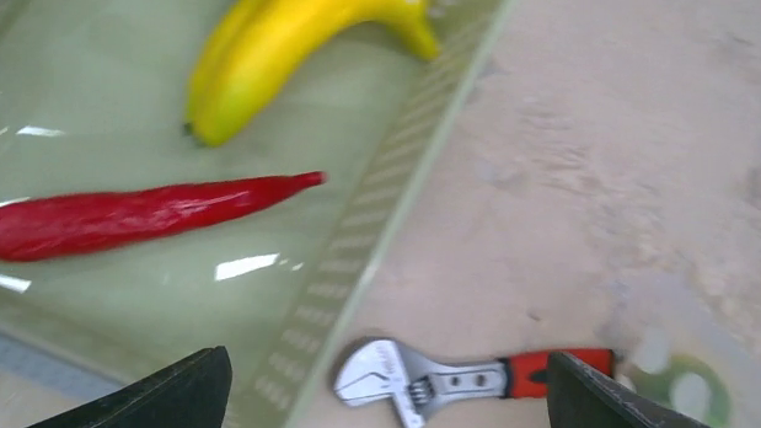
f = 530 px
The basket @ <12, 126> sits 242 millimetres from the gripper's fingertips.
Moving straight along its axis, the tool tip reaches the level of the red handle @ <526, 365> after 125 millimetres.
Aligning the TCP with the red handle @ <526, 365> requires a shift to the right.
Compared with the jaws, the banana @ <295, 9> is off to the left.
